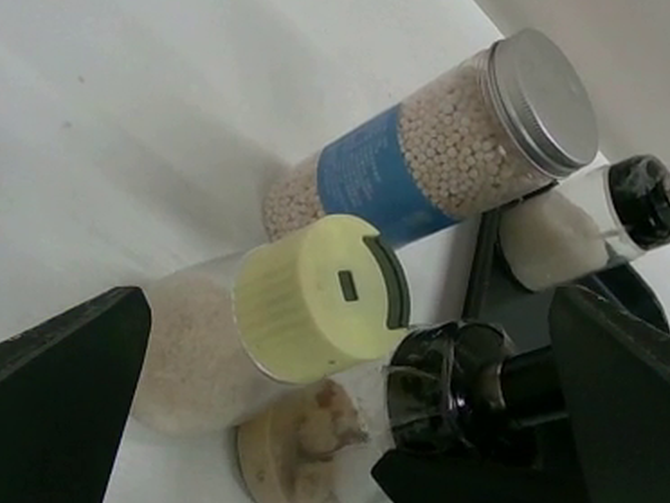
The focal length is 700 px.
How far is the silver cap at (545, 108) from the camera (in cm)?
25.7
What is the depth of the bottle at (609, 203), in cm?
44.0
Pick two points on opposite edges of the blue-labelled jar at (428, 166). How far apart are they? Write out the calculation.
Real span ≈ 5.5 cm
Endpoints: (394, 105), (460, 221)
Span in pixels = √((460 − 394)² + (221 − 105)²) = 133 px
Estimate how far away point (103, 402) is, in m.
0.127
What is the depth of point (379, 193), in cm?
29.2
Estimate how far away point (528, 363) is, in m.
0.221
